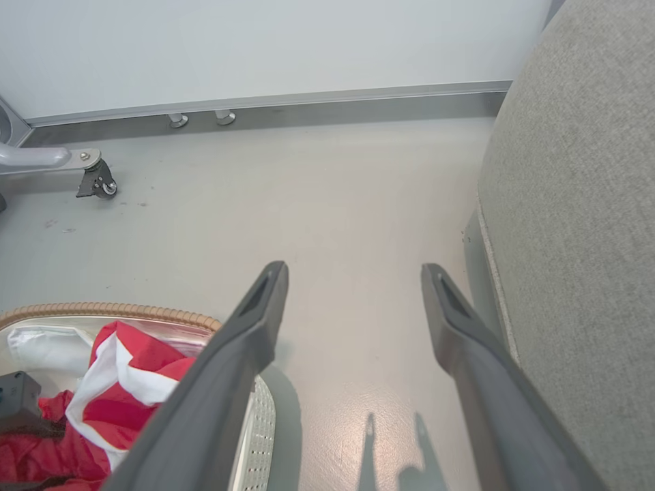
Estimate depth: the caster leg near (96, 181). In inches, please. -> around 22.3 in
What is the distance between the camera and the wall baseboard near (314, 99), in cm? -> around 57.5 cm
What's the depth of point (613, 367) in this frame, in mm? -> around 148 mm
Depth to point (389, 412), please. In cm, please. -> around 35.9 cm
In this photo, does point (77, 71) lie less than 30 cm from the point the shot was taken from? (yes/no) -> no
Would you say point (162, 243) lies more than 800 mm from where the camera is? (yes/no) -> no
